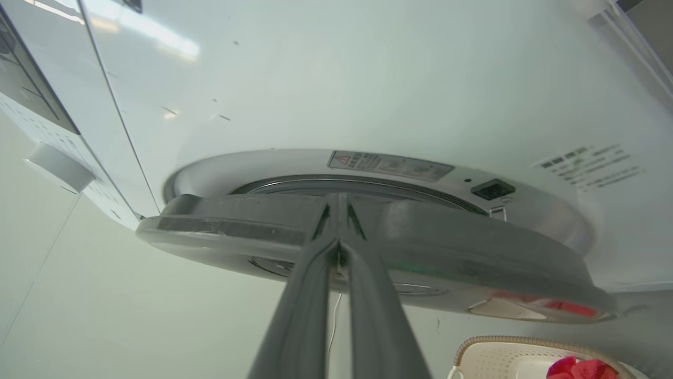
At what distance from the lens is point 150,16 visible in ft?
0.307

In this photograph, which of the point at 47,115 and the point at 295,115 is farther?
the point at 47,115

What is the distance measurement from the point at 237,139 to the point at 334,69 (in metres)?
0.075

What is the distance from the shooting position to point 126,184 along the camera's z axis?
0.228 metres

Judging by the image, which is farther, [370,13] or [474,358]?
[474,358]

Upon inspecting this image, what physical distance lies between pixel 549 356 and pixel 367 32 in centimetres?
60.5

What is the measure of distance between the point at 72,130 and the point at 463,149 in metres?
0.250

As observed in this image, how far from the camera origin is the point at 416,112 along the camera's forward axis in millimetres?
115

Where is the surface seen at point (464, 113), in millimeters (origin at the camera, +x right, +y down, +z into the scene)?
(57, -32, 112)

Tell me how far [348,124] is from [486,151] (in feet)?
0.238

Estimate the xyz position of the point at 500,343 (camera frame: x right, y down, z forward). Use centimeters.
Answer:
(30.4, 28.4, 45.7)

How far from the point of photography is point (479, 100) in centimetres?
10.5

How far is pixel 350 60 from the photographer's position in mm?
96

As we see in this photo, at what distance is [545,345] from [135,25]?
0.604 metres

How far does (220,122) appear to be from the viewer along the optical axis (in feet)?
0.449

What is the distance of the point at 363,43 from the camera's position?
0.090 m

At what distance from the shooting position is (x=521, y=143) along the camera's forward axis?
4.92 inches

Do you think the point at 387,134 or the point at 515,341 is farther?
the point at 515,341

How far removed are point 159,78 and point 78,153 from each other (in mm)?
147

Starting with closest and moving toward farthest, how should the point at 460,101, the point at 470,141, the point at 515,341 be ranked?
the point at 460,101 → the point at 470,141 → the point at 515,341

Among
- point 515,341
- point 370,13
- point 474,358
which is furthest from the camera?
point 474,358

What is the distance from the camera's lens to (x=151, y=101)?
130 mm

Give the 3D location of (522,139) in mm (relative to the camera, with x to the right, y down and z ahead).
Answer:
(91, -23, 122)
